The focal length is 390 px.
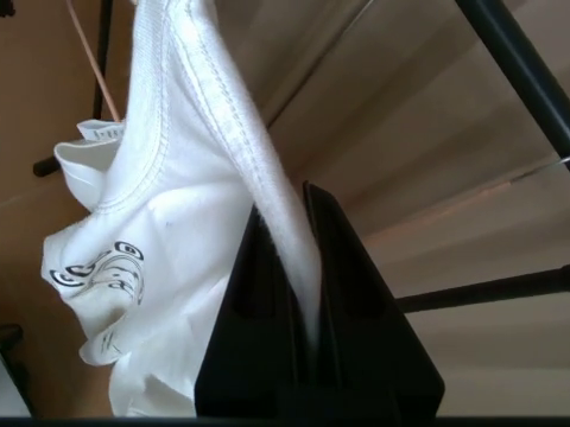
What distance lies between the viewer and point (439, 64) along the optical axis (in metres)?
0.625

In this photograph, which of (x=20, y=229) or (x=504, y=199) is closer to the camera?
(x=504, y=199)

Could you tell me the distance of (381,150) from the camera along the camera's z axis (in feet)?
2.687

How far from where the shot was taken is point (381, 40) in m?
0.679

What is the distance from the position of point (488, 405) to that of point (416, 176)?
0.676 metres

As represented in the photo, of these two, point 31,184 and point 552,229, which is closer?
point 552,229

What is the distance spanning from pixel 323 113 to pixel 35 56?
102.8 cm

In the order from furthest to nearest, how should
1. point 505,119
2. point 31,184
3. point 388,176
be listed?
1. point 31,184
2. point 388,176
3. point 505,119

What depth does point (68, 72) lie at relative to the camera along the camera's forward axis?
4.155ft

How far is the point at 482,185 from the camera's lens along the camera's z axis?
690 mm

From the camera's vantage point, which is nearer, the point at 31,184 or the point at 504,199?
the point at 504,199

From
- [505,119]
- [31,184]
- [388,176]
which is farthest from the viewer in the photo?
[31,184]

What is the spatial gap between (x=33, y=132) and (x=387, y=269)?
1.149 m

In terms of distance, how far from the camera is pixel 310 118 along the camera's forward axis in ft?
3.049

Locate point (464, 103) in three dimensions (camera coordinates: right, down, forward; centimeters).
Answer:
(29.1, -17.8, 63.1)

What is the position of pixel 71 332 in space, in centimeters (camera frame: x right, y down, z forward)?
(-61.0, 34.2, 105.7)

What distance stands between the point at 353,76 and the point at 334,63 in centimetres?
5.1

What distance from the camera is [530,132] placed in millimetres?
582

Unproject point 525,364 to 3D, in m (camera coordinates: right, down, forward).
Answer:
(0.519, 0.327, 0.843)

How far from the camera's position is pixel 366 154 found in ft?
2.823

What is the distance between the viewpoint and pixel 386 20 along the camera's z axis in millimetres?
650

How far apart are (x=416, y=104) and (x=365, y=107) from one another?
11.9 centimetres

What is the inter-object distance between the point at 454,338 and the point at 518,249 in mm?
348
